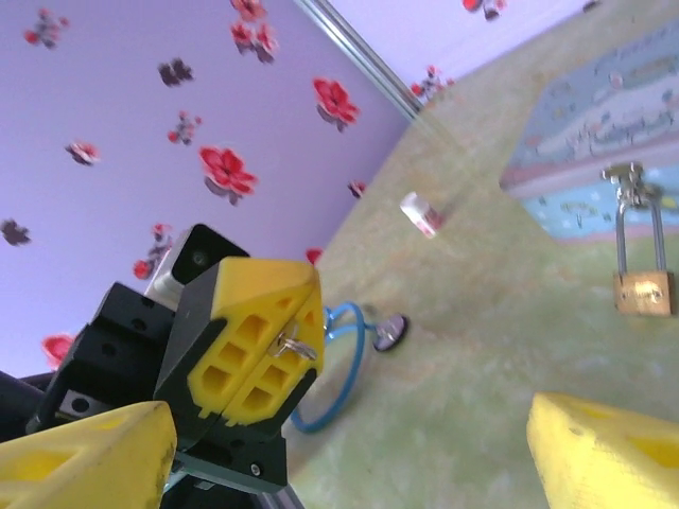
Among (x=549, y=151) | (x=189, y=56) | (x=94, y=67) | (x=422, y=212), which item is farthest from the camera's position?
(x=189, y=56)

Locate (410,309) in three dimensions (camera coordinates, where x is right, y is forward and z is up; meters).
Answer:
(0.072, 0.443, -0.058)

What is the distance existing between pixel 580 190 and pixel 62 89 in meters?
0.76

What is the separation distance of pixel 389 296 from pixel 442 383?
16.2 centimetres

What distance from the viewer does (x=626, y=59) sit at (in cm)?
29.0

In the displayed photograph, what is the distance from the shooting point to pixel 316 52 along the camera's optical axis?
84.8 centimetres

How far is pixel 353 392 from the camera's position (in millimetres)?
425

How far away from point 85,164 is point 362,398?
0.59 m

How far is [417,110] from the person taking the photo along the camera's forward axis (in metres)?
0.92

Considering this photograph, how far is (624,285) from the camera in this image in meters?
0.25

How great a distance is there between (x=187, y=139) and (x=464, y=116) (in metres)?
0.48

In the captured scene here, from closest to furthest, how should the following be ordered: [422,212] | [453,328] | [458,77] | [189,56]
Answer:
[453,328] → [422,212] → [189,56] → [458,77]

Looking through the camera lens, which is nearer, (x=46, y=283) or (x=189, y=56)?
(x=46, y=283)

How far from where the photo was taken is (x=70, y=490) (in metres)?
0.06

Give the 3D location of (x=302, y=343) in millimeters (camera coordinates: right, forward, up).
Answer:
(-15, 157, -33)

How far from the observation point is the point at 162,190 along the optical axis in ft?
2.37

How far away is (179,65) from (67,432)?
2.617 ft

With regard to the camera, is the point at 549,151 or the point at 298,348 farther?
the point at 549,151

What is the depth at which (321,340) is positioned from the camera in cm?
16.0

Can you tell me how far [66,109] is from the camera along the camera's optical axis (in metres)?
0.66

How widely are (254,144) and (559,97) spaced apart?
1.914ft

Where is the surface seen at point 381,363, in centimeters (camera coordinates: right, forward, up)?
(4.0, 42.1, -11.0)

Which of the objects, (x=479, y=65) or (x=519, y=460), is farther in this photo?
(x=479, y=65)
